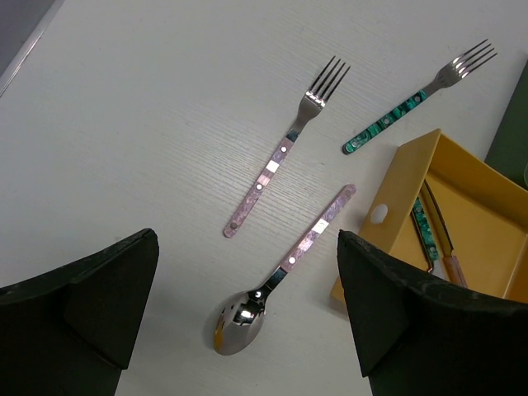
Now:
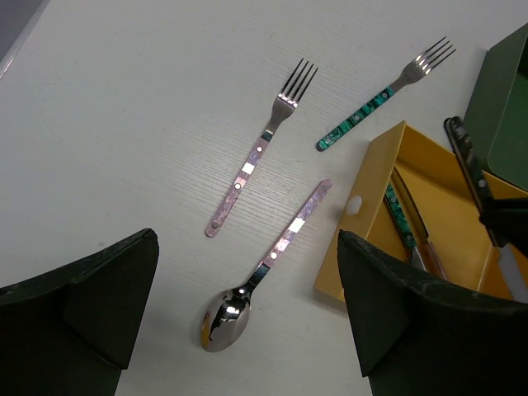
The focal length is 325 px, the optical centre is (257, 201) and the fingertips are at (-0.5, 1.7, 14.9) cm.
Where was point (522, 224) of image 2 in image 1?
out of view
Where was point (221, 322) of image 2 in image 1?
[235, 325]
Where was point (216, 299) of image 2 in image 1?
[231, 301]
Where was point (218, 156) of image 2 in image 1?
[240, 154]
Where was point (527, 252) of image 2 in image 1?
out of view
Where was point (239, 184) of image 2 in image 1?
[260, 184]
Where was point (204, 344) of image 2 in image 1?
[216, 347]
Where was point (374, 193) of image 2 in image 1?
[402, 203]
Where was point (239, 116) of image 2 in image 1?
[264, 113]
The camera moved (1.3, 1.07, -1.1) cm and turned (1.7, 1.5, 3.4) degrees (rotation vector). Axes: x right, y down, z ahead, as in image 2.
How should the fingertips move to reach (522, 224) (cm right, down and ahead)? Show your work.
Same point in image 1: out of view, so can't triangulate
Estimated depth ≈ 22.7 cm
Right of the camera ≈ 18.8 cm
Down from the camera ≈ 1.7 cm
From the fingertips = (right, down, depth) − fingertips = (18.8, 1.7, 22.7) − (-0.5, 1.7, 14.9) = (19.3, 0.0, 7.8) cm
Would closing now pinch that exact spot? no
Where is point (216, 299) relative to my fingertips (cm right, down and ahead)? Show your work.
Same point in image 1: (231, 301)
Lens distortion: small
With the camera's turn undone = (231, 301) rotated by (-1.7, -1.5, -3.4) degrees = (228, 314)
Parallax in y = 314 − 299 = 15 px
Pixels from centre = 314 − 201 = 113 px
Depth = (focal length × move down − pixels from centre × move ahead) / parallax = (325 × 1.07 − 113 × (-1.1)) / 15 = (347.75 − (-124.3)) / 15 = 472.05 / 15 = 31.5 cm
Right of the camera = (x − centre x) × depth / focal length = (216 − 257) × 31.5 / 325 = -4.0 cm
Down from the camera = (y − centre y) × depth / focal length = (299 − 201) × 31.5 / 325 = 9.5 cm
From the fingertips = (right, down, depth) − fingertips = (-4.0, 9.5, 31.5) − (-0.5, 1.7, 14.9) = (-3.5, 7.8, 16.6) cm
Would closing now pinch that exact spot? no
